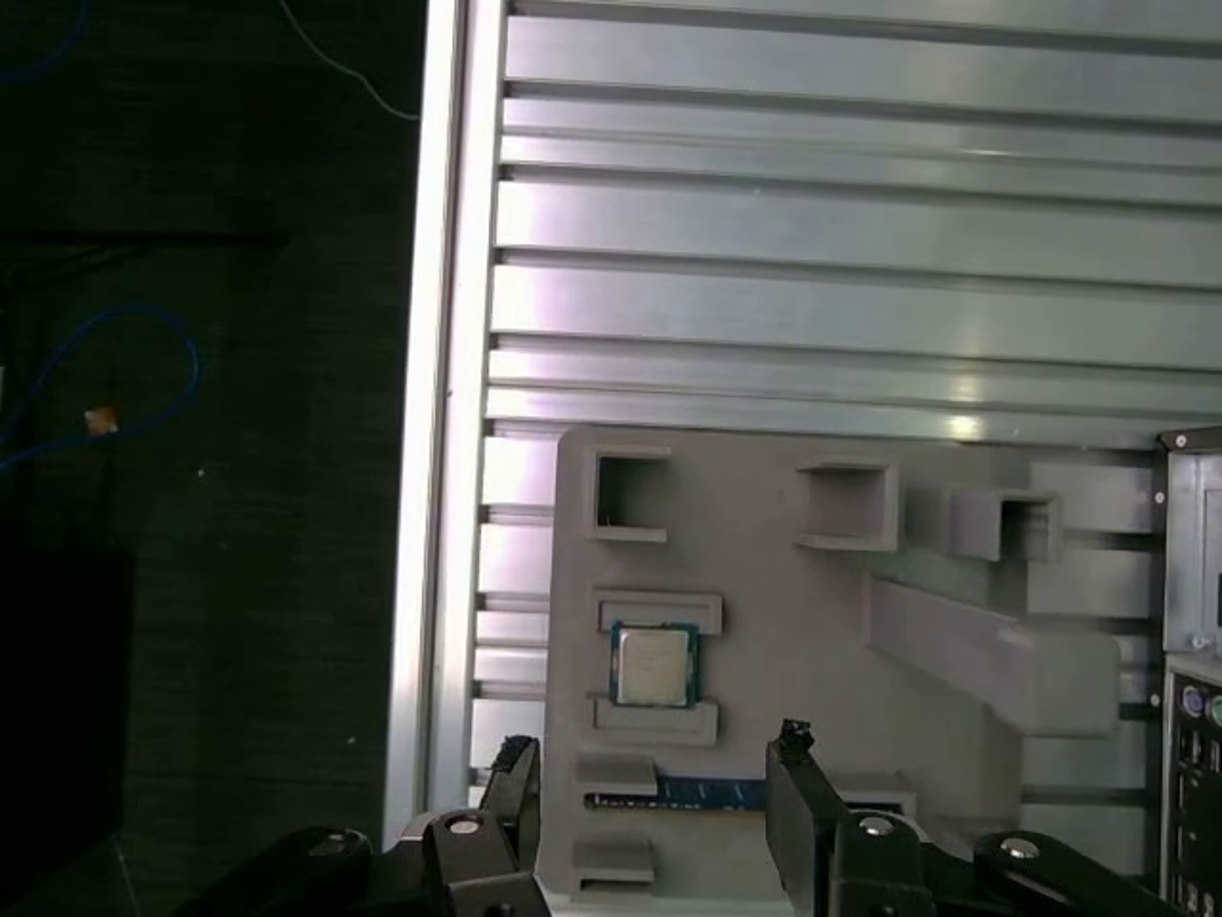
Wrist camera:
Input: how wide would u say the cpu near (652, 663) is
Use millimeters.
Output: roughly 37 millimetres
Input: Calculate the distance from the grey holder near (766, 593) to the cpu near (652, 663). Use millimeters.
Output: roughly 62 millimetres
